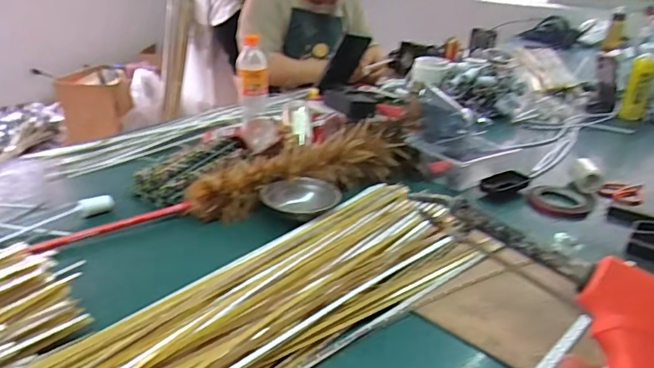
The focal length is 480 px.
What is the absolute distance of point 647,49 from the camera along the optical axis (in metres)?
1.490

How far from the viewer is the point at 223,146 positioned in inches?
36.68

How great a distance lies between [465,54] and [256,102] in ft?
4.187

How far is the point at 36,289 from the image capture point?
1.754 ft

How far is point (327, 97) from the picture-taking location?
1.099 m

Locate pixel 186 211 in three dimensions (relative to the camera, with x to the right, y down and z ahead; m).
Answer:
(-0.229, 0.045, 0.774)

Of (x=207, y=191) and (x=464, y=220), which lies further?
(x=207, y=191)

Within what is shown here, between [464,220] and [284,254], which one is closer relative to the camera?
[464,220]

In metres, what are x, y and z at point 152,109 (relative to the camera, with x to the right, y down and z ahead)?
(-1.016, -0.433, 2.770)

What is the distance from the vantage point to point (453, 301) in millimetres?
610

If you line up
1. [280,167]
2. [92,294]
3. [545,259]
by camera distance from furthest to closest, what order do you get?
[280,167]
[92,294]
[545,259]

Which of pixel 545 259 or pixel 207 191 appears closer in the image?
pixel 545 259

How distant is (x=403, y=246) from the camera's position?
690mm

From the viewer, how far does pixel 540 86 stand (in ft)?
5.945

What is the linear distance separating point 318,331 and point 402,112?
73.0 centimetres

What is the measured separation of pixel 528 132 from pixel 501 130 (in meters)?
0.074

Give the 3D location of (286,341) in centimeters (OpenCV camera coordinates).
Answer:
(-4.4, 17.0, 51.4)

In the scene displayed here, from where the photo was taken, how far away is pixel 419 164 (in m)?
0.945

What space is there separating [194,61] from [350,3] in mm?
1279

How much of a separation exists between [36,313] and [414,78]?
942 millimetres

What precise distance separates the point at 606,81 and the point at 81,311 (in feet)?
5.350

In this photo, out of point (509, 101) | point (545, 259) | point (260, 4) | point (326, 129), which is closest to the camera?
point (545, 259)

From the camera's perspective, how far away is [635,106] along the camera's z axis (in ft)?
4.769
